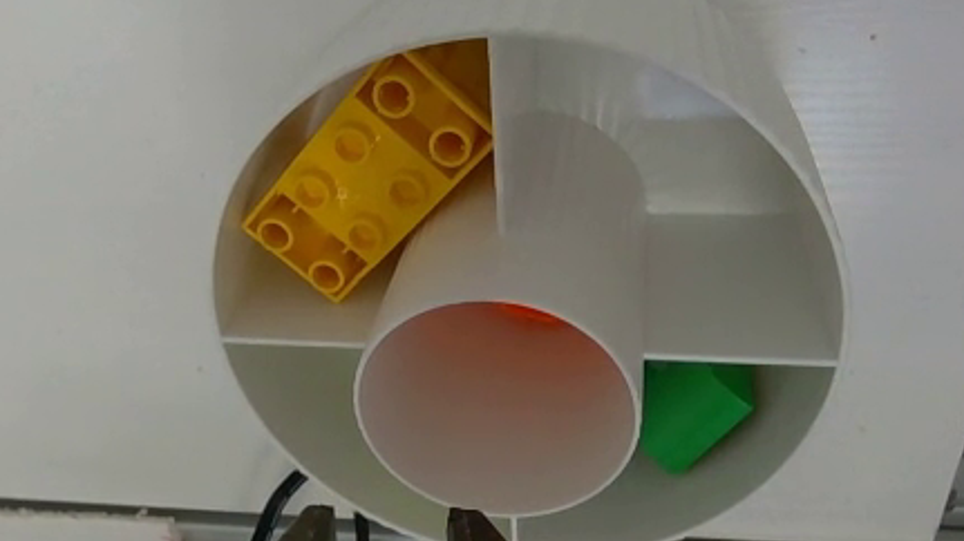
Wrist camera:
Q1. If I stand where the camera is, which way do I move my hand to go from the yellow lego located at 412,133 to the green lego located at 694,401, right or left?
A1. right

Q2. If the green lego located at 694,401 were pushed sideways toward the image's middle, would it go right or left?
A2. left

